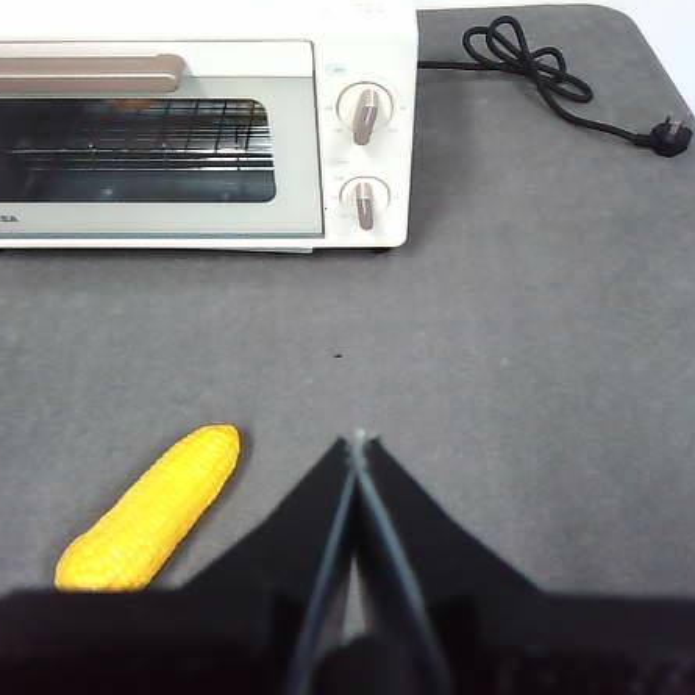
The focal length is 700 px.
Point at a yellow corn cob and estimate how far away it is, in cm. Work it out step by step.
Location: (125, 547)
Edges: (129, 490), (179, 541)
Apparent size = √((179 - 129)² + (541 - 490)²) = 71 px
Real size ≈ 4.1 cm
Distance = focal length · real size / apparent size = 700 · 4.1 / 71 = 40.4 cm
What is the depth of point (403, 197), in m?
0.52
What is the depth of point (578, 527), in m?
0.43
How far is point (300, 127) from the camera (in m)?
0.47
